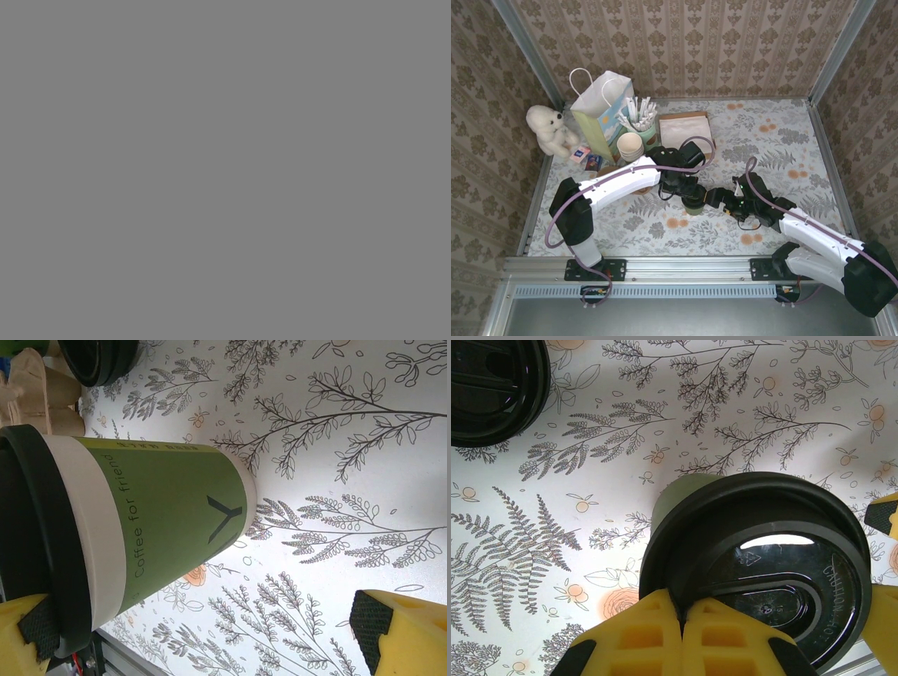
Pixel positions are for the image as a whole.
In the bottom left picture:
Camera-to-green paper cup at column 163, row 507 range?
(1) 53 mm
(2) 115 mm
2
Does the hand have to go higher or lower in its camera image to point at the green paper cup at column 163, row 507?
(1) up
(2) down
1
Tell me which way, left or right, the TCP should go for the green paper cup at column 163, row 507.
(1) right
(2) left
2
